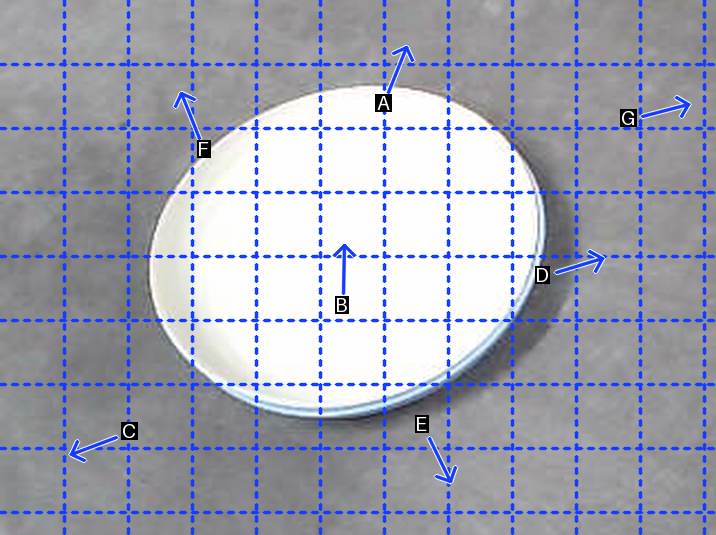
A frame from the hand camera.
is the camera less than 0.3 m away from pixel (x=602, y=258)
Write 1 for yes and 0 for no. 0
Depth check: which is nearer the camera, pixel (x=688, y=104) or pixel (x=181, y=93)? Pixel (x=688, y=104)
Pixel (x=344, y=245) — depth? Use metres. 0.539 m
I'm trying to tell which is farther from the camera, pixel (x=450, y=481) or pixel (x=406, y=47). Pixel (x=406, y=47)
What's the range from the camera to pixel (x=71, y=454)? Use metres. 0.517 m
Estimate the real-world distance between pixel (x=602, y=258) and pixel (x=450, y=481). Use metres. 0.140 m
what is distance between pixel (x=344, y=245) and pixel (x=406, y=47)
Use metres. 0.163 m
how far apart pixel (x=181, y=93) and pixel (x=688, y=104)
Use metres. 0.321 m
